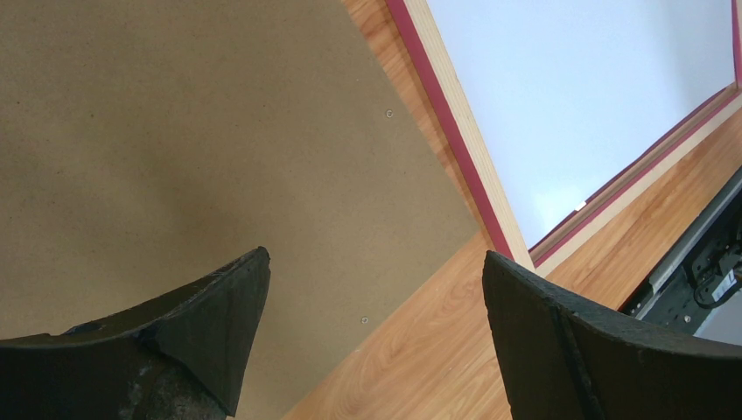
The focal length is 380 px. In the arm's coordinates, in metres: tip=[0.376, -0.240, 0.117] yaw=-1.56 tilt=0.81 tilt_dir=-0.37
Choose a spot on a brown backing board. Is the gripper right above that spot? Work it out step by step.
Brown backing board: pixel (202, 142)
Going straight down, the gripper lands at: (316, 217)
Gap right in the picture ≈ -0.064 m
Gap up in the picture ≈ 0.046 m
Picture right, in the arm's axes = (cos(yaw), sin(yaw)) = (cos(-1.56), sin(-1.56)) = (0.011, -1.000)
Picture up, in the arm's axes = (-sin(yaw), cos(yaw)) = (1.000, 0.011)
Move = gap right × picture right + gap up × picture up = -0.064 × (0.011, -1.000) + 0.046 × (1.000, 0.011) = (0.045, 0.065) m
New position = tip + move = (0.376, -0.240) + (0.045, 0.065) = (0.421, -0.175) m
Distance to move = √(0.045² + 0.065²) = 0.079 m
Lined up (within 0.02 m)? 0.079 ≥ 0.02, so no
